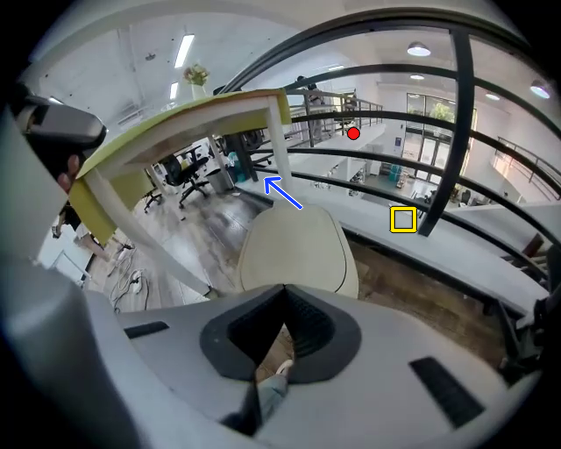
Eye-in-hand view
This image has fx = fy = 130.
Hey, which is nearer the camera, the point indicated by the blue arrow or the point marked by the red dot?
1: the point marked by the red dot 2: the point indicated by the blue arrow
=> 2: the point indicated by the blue arrow
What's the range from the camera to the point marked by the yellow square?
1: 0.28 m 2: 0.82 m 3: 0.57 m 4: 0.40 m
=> 3: 0.57 m
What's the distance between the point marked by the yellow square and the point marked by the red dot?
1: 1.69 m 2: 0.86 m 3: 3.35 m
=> 3: 3.35 m
